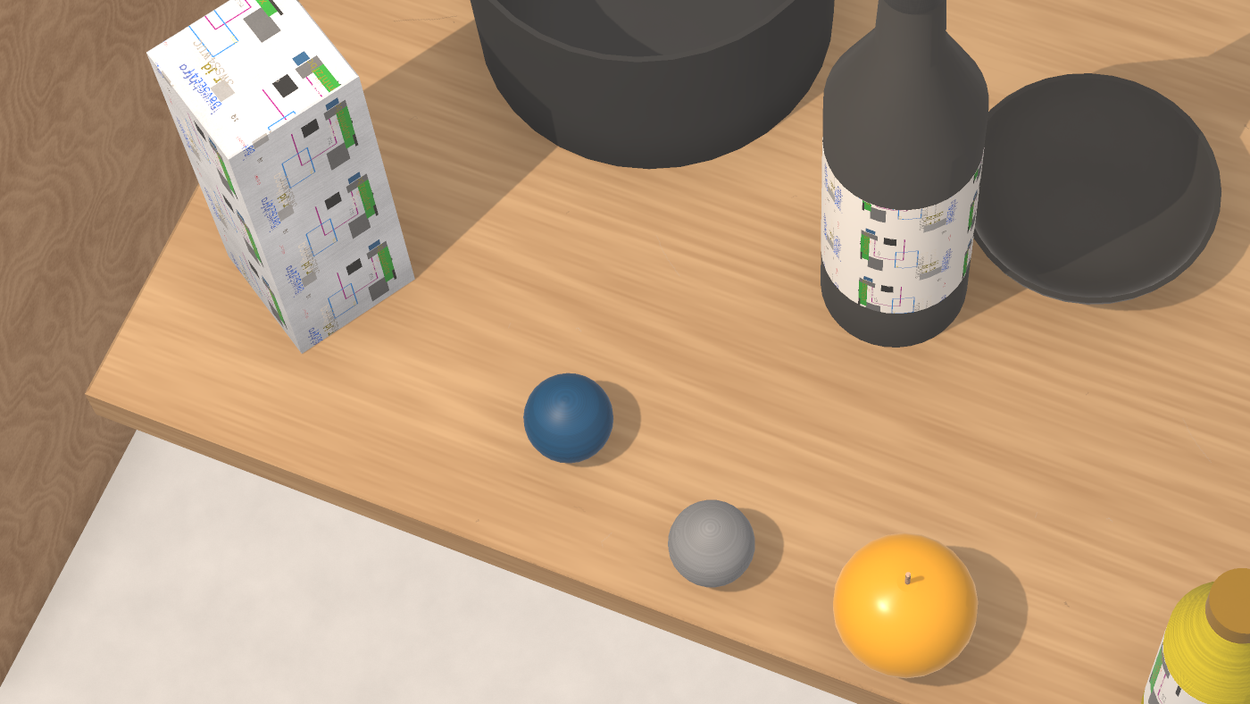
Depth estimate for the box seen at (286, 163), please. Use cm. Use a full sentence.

Judging by eye, the box seen at (286, 163) is 131 centimeters from the camera.

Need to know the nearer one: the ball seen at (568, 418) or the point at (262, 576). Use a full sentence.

Depth-wise, of the ball seen at (568, 418) and the point at (262, 576), the nearer is the ball seen at (568, 418).

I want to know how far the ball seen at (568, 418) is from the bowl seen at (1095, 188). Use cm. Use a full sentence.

The distance separating the ball seen at (568, 418) and the bowl seen at (1095, 188) is roughly 31 centimeters.

